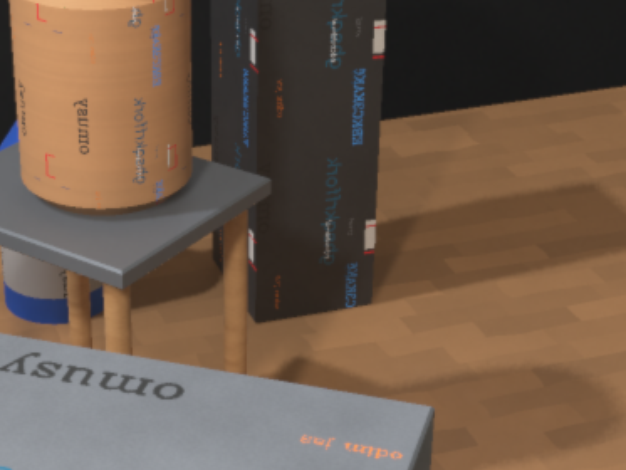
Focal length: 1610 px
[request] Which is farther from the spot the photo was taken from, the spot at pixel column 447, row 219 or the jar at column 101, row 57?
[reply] The spot at pixel column 447, row 219
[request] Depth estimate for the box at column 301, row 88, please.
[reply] 77.4 cm
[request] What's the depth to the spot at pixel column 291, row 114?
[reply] 77.9 cm
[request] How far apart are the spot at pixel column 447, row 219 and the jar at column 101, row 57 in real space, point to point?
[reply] 40.0 cm
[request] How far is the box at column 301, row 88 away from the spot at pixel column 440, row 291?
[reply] 15.2 cm
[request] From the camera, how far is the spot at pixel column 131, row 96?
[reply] 58.2 cm
